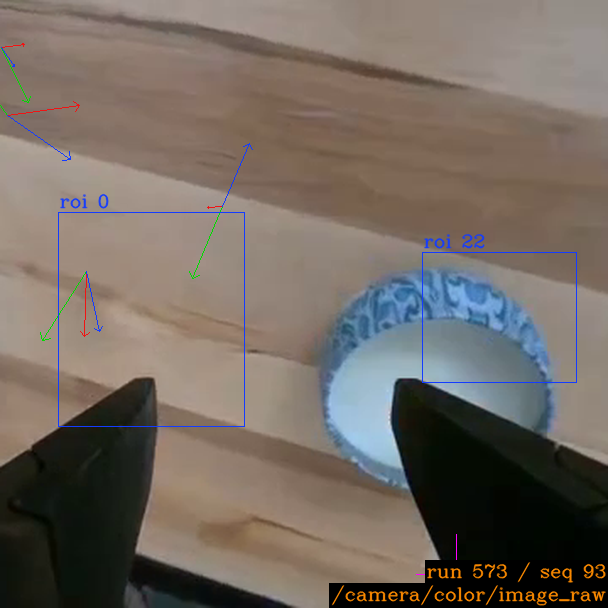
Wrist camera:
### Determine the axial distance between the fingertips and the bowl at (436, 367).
Approx. 0.034 meters

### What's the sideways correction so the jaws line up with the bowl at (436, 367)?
Right by 0.043 meters

